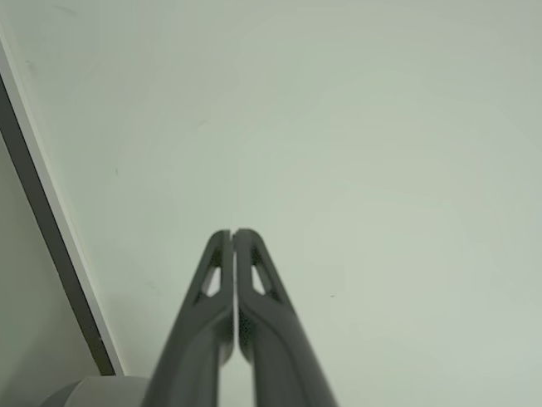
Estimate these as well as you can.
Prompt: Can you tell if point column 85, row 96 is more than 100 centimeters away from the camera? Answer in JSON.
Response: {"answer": false}

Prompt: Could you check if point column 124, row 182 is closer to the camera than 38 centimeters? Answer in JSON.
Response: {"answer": false}

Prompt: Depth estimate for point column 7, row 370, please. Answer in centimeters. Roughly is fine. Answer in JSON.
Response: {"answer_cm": 66}

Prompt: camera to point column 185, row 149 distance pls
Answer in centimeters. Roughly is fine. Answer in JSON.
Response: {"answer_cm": 73}

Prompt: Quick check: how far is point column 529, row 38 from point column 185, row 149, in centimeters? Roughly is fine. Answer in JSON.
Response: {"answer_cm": 58}

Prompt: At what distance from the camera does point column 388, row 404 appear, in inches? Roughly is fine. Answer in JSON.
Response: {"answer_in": 41}

